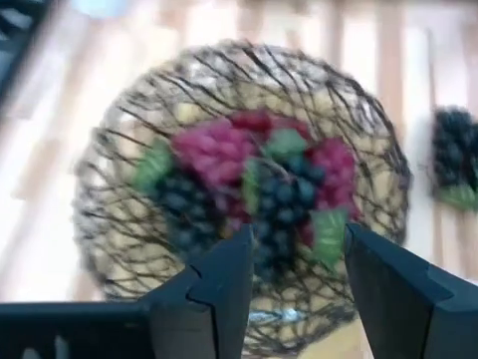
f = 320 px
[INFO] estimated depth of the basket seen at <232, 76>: 38.5 cm
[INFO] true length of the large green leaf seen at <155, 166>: 5.6 cm
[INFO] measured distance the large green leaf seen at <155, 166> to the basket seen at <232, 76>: 14.0 cm
